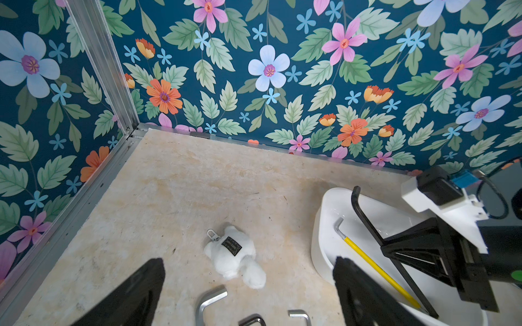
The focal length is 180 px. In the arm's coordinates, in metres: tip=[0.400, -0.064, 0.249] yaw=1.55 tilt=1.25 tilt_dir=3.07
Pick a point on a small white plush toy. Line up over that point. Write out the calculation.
Small white plush toy: at (231, 253)
Going straight down, the gripper lands at: (226, 323)
Gap right in the picture ≈ -0.004 m
Gap up in the picture ≈ 0.075 m
Picture right, in the arm's axes = (cos(yaw), sin(yaw)) = (cos(1.55), sin(1.55)) = (0.021, 1.000)
Picture up, in the arm's axes = (-sin(yaw), cos(yaw)) = (-1.000, 0.021)
Move = gap right × picture right + gap up × picture up = -0.004 × (0.021, 1.000) + 0.075 × (-1.000, 0.021) = (-0.075, -0.002) m
New position = tip + move = (0.400, -0.064) + (-0.075, -0.002) = (0.325, -0.066) m
Distance to move = √((-0.075)² + (-0.002)²) = 0.075 m
Lined up already (within 0.02 m)? 0.075 ≥ 0.02, so no
